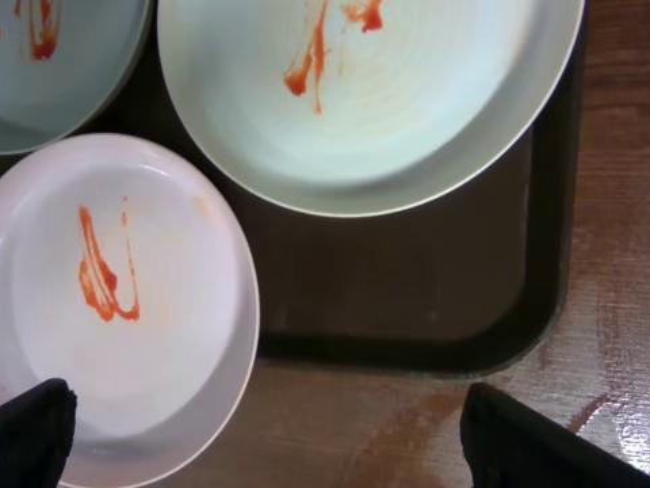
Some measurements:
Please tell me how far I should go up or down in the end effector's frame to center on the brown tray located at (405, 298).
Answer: down by 4.8 centimeters
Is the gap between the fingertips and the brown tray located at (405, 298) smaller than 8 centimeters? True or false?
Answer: false
